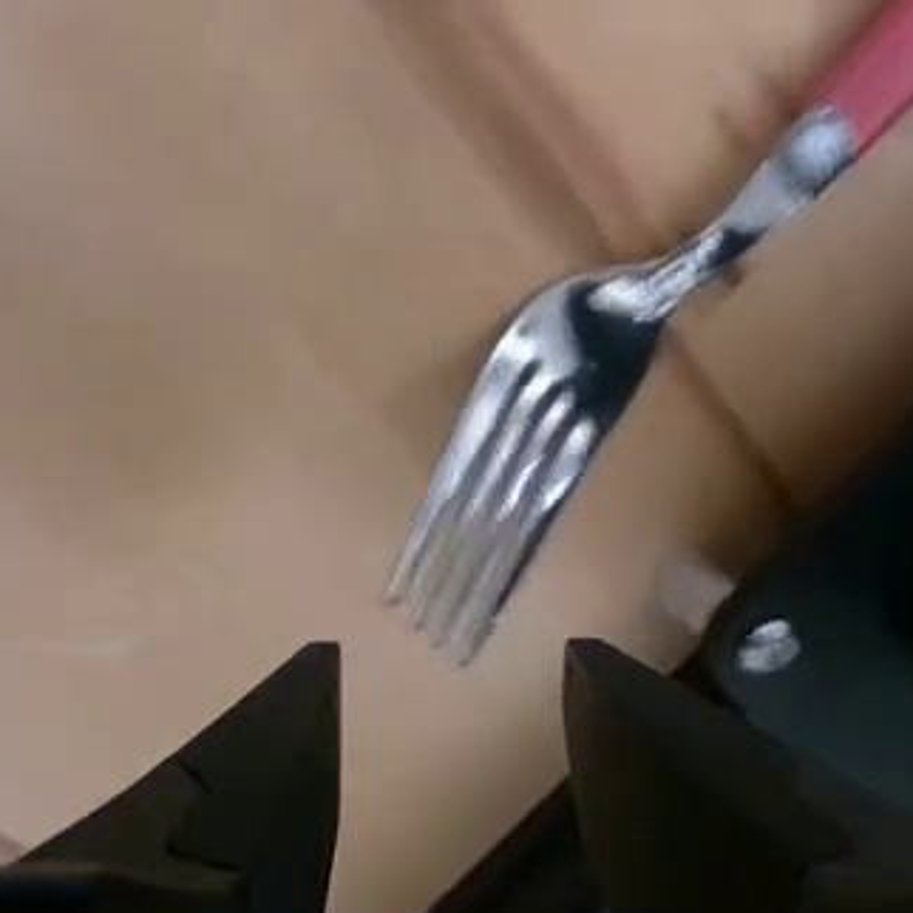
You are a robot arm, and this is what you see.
EE-frame delta to the silver-tined fork at x=582, y=338 = right by 2.2 cm / up by 3.1 cm / forward by 5.0 cm
